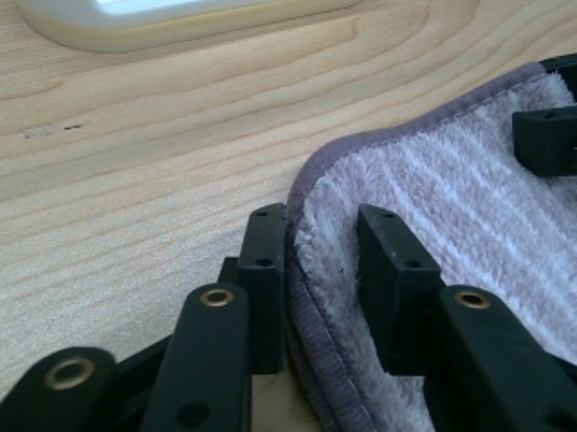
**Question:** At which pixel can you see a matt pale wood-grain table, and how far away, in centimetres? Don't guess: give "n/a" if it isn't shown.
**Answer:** (x=80, y=180), 11.7 cm

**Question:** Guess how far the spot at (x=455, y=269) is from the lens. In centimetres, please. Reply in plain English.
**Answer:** It's roughly 10.2 cm from the lens.

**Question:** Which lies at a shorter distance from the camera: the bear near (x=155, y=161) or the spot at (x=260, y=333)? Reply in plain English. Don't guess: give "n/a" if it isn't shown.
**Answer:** n/a

